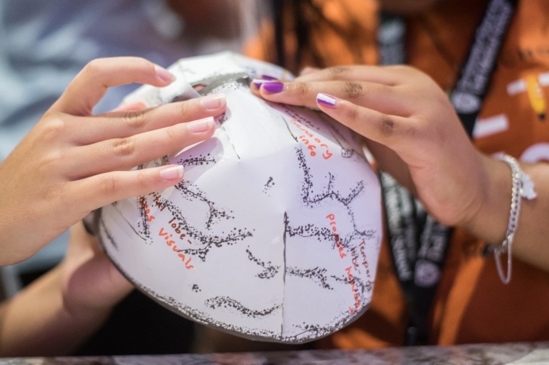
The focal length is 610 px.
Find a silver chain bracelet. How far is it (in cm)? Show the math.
Location: (516, 198)
Edges: (502, 280), (517, 161)
Size in pixels = sqrt((517 - 502)^2 + (280 - 161)^2) = 120 px
Real size: about 6.7 cm
Distance = focal length * real size / size in pixels = 610 * 6.7 / 120 = 34.1 cm
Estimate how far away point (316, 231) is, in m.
0.28
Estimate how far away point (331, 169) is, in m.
0.29
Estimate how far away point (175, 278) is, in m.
0.28
